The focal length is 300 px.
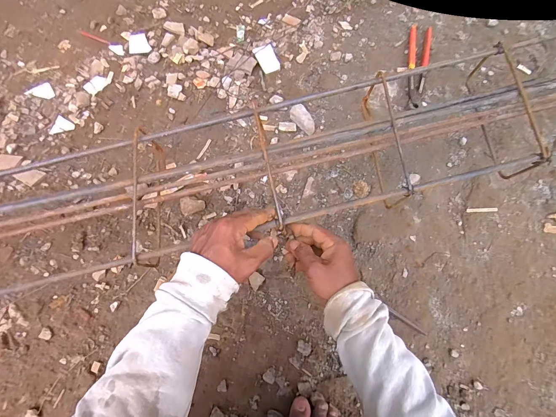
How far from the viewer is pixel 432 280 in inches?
21.60

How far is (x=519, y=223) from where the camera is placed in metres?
0.573

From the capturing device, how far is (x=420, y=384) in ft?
1.075

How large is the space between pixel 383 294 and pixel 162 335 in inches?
15.74

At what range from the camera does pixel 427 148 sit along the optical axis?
0.618 metres

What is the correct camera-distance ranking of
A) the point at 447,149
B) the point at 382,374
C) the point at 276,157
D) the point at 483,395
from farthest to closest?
the point at 447,149 → the point at 483,395 → the point at 276,157 → the point at 382,374

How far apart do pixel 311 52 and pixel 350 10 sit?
14.8cm

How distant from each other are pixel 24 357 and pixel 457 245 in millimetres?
807

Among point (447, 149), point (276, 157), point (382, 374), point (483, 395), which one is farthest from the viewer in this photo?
point (447, 149)

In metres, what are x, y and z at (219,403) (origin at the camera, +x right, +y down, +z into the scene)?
(-0.100, 0.334, 0.509)

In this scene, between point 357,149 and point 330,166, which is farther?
point 330,166

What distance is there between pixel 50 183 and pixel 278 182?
46.9 centimetres

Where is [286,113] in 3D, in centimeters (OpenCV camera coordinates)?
(1.9, -21.1, 65.9)

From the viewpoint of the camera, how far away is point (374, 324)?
0.348 meters

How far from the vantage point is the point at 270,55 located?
0.690m

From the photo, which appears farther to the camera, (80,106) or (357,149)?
(80,106)

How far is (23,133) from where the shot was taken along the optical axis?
0.638 metres

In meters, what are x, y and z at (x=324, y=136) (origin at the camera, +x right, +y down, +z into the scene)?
(0.067, -0.104, 0.430)

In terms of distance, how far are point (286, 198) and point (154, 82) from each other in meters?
0.405

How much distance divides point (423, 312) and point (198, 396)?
0.424m

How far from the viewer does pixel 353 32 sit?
706 millimetres

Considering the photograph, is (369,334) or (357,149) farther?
(357,149)

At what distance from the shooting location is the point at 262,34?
0.710m
